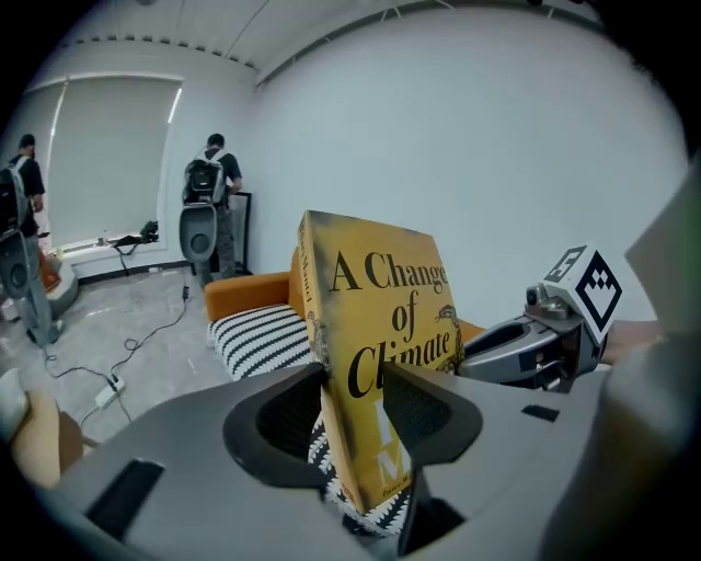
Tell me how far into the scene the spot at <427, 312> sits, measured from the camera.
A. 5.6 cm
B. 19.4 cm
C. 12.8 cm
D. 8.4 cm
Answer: C
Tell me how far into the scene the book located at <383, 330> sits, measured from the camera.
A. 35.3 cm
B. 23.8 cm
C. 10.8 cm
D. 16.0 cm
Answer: C
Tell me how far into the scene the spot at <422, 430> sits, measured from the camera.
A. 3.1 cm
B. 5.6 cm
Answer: B
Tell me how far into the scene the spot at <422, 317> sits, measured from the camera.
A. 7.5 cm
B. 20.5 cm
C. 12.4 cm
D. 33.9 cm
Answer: C
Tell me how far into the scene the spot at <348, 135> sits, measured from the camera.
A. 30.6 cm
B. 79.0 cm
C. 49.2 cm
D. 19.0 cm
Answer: B
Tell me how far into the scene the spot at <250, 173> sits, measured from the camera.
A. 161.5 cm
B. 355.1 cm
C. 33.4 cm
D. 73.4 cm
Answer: A
